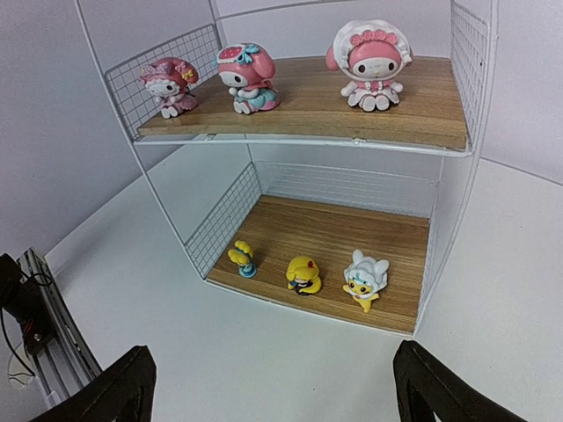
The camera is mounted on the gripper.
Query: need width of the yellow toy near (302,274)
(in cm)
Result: roughly 3.7 centimeters
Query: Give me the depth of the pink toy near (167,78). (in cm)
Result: I'd estimate 23.9 centimeters.
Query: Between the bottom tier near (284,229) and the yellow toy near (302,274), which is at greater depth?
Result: Farther: the bottom tier
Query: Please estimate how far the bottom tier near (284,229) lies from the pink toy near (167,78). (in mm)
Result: Best guess: 291 millimeters.
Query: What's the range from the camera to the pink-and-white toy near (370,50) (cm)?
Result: Approximately 16.1 centimeters.
